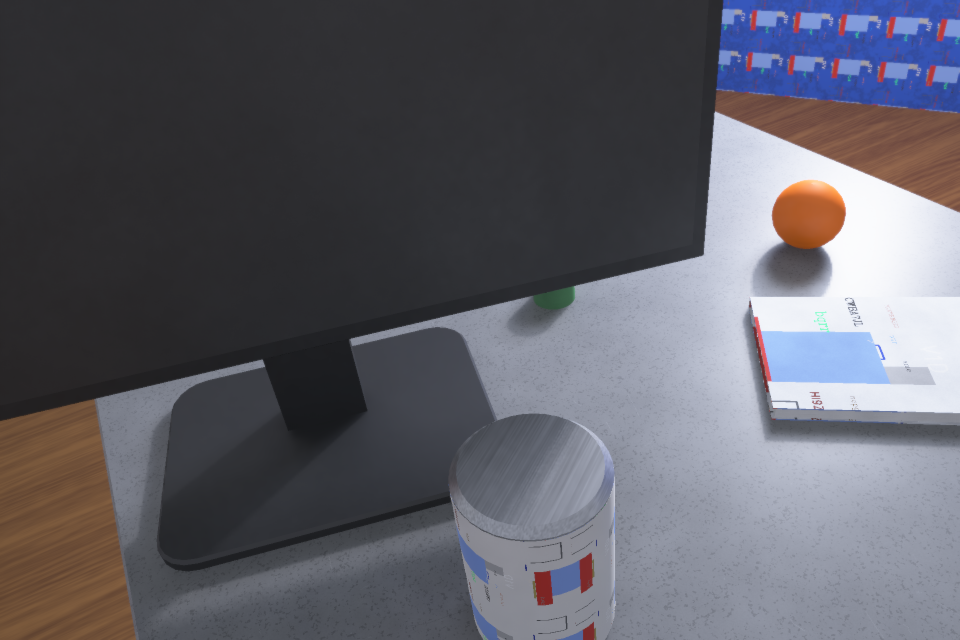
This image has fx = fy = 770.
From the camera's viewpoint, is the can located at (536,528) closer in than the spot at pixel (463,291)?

yes

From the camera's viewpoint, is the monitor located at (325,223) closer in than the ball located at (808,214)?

yes

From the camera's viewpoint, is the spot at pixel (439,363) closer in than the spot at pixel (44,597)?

yes

